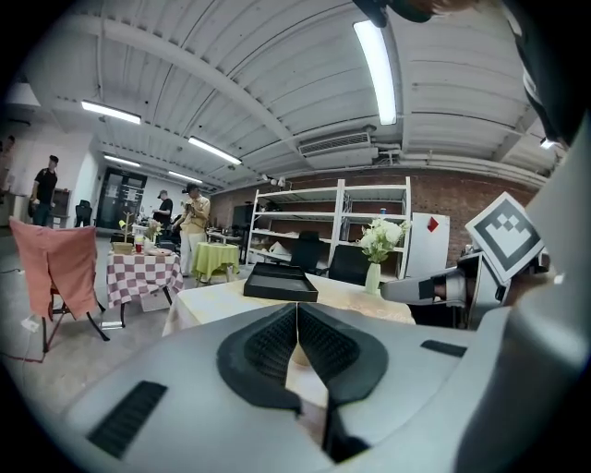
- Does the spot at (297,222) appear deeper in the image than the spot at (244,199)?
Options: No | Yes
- No
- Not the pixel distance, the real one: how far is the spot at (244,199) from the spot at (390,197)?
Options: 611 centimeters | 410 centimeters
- 410 centimeters
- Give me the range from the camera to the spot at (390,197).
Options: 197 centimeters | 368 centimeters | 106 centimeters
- 197 centimeters
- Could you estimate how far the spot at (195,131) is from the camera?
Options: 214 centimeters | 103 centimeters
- 214 centimeters
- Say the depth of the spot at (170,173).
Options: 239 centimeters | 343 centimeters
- 343 centimeters
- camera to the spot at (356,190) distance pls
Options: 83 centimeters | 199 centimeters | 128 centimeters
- 199 centimeters
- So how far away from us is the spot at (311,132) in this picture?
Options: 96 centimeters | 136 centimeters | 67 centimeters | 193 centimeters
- 193 centimeters
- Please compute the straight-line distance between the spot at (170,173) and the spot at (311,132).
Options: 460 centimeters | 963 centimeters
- 460 centimeters
